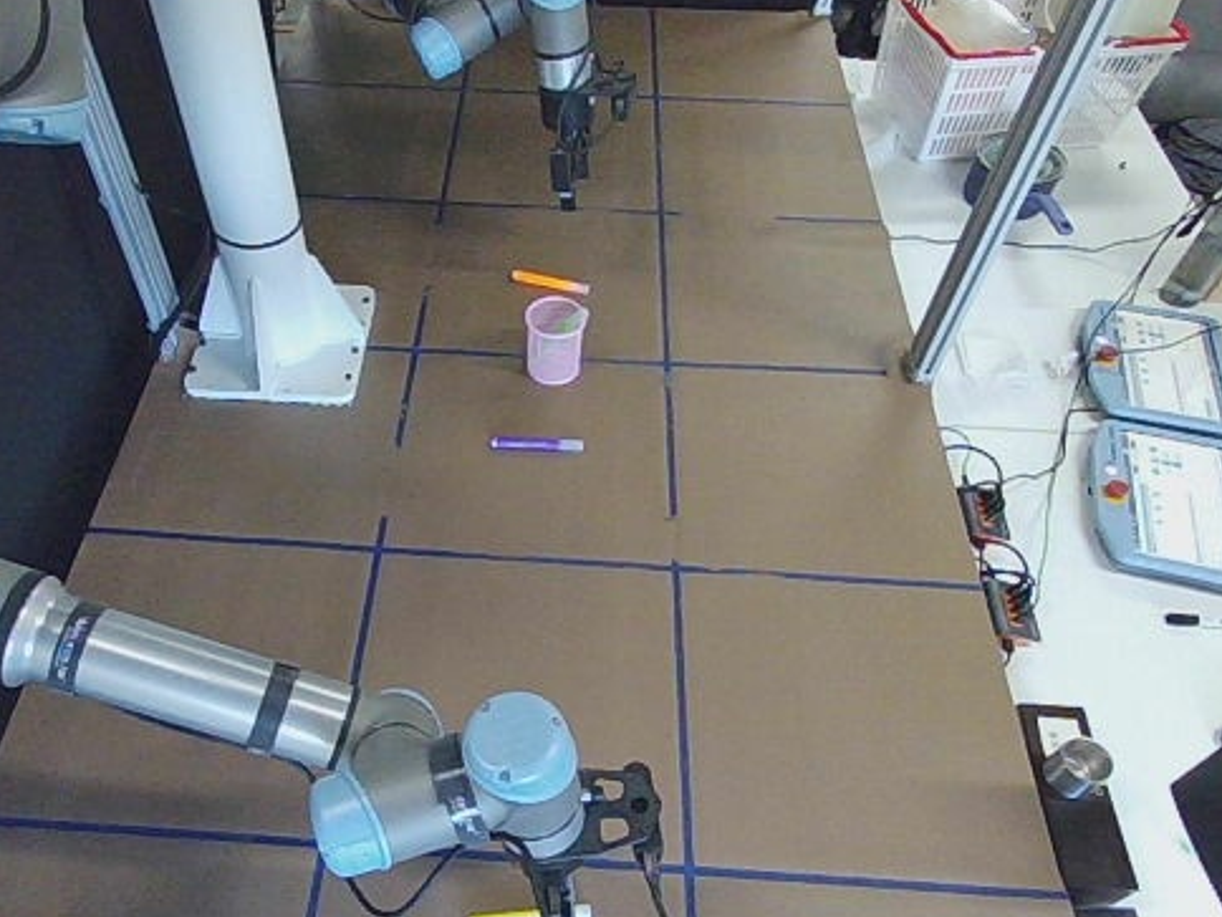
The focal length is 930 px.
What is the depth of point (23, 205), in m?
1.203
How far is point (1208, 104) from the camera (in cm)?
257.5
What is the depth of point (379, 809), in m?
0.649
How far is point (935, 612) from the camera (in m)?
1.195
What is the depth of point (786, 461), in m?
1.349
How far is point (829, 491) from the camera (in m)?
1.315
